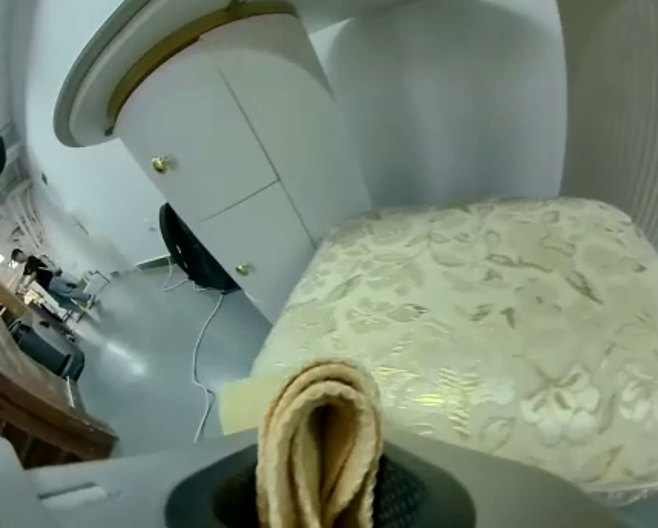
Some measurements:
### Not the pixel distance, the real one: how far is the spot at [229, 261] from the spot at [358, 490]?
About 43.3 cm

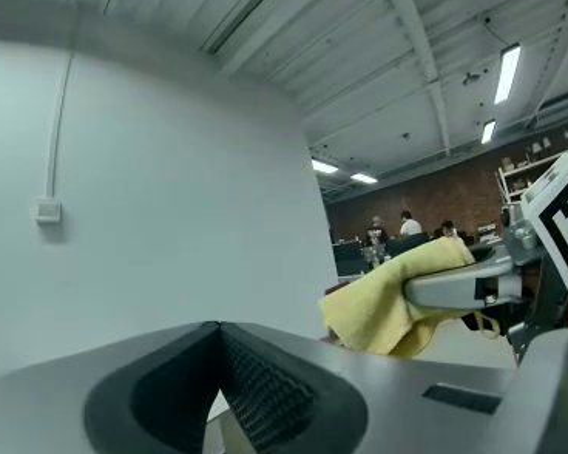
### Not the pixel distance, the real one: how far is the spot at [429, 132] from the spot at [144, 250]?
About 462.3 cm

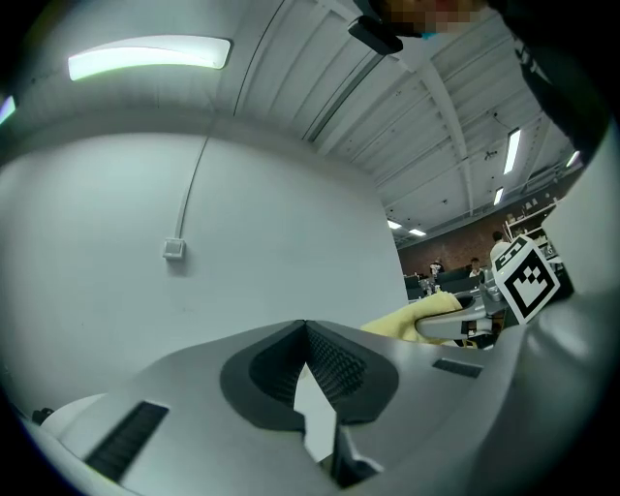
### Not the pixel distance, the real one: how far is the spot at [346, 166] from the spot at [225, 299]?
About 172.1 cm

